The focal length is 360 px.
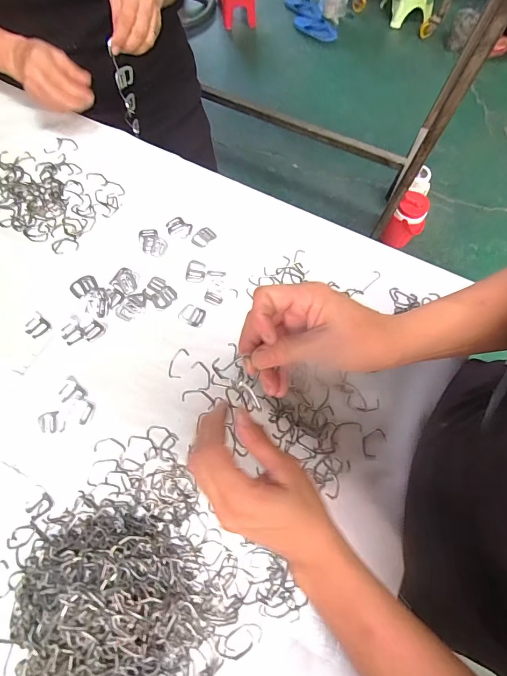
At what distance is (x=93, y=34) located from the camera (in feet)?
1.992

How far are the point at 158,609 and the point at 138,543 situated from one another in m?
0.060

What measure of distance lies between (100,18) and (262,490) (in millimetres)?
741

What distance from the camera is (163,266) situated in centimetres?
49.1

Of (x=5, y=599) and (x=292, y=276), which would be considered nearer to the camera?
(x=5, y=599)

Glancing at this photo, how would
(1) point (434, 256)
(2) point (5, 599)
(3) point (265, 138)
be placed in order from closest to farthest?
(2) point (5, 599) → (1) point (434, 256) → (3) point (265, 138)

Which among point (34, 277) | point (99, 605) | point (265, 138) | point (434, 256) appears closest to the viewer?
point (99, 605)

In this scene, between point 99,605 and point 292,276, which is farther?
point 292,276

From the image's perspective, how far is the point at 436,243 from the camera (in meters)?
1.420

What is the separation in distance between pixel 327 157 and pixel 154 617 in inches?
68.43

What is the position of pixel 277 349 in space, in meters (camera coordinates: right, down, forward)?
(0.017, 0.008, 0.258)

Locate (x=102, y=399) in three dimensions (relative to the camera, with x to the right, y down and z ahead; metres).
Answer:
(-0.178, 0.073, 0.428)

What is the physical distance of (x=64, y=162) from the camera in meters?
0.548

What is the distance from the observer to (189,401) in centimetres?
43.2

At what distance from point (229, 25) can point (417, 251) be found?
1613 millimetres

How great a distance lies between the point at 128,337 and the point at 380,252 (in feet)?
1.188

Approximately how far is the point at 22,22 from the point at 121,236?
1.464 feet

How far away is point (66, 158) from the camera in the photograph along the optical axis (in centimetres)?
55.1

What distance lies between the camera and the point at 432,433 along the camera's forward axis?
358 millimetres

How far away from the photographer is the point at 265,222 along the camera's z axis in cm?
52.5

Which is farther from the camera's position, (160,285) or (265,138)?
(265,138)

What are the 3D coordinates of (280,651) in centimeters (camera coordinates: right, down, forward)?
(2.6, 29.8, 34.6)

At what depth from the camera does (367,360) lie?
0.850 ft
